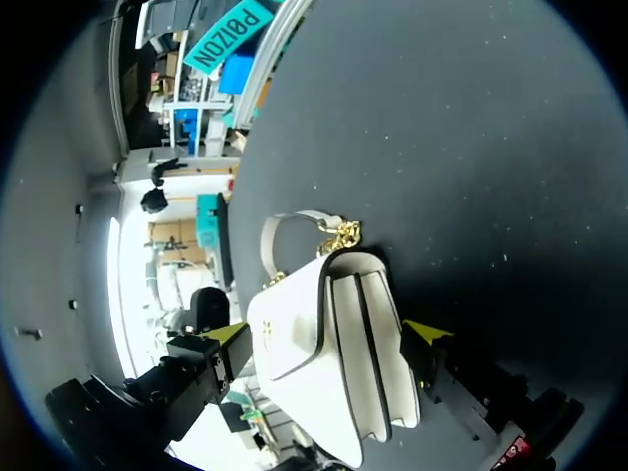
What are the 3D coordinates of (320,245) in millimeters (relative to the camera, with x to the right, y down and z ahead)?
(6, 9, 191)

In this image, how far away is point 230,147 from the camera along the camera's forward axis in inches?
133.03

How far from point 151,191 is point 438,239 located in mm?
3513

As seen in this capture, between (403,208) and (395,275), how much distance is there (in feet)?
0.13

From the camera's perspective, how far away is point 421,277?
0.339 feet

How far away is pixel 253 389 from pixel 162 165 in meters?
3.41

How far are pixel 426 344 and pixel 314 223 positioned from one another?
155 mm

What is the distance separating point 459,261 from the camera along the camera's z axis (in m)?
0.08

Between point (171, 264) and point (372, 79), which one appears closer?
point (372, 79)

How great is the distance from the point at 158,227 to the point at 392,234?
371.2 cm

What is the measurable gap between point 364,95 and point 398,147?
60 millimetres

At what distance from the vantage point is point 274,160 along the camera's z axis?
30.8 centimetres

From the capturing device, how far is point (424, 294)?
0.10 m

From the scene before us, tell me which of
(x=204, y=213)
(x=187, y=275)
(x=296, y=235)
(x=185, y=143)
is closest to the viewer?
(x=296, y=235)

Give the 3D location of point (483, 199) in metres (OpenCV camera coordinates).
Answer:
(0.076, -0.017, 0.072)

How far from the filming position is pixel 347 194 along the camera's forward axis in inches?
6.23

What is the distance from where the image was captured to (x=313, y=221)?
202 mm

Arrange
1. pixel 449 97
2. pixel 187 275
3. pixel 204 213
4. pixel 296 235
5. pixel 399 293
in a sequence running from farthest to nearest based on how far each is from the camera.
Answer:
pixel 187 275
pixel 204 213
pixel 296 235
pixel 399 293
pixel 449 97

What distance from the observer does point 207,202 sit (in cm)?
143.2

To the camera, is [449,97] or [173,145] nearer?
[449,97]

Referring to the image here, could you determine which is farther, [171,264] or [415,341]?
[171,264]

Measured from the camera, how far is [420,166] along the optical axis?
0.334 feet

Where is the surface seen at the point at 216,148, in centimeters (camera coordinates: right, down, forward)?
(-165.5, -147.0, 309.3)
